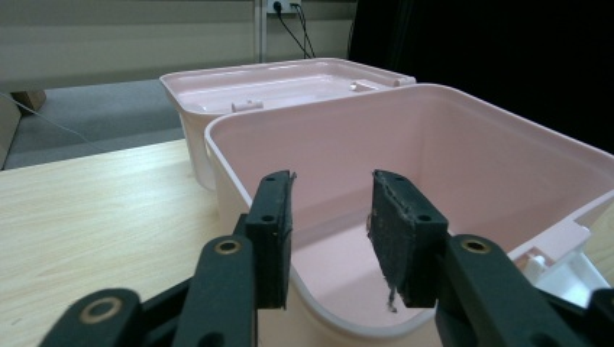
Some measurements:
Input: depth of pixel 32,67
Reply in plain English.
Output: The depth is 116.6 centimeters.
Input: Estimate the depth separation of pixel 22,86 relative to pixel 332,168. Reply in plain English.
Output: Roughly 92.2 centimeters.
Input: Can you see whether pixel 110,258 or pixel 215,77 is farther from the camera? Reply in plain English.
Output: It would be pixel 215,77.
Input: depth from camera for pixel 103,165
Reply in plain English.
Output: Around 35.2 centimeters.
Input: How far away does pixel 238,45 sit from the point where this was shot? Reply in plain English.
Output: Its depth is about 146.4 centimeters.
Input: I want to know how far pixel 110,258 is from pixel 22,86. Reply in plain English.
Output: Around 137.3 centimeters, point to point.
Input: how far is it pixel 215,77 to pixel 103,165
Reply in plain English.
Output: That's roughly 16.2 centimeters.
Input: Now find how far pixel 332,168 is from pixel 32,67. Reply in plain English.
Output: They're about 143.5 centimeters apart.
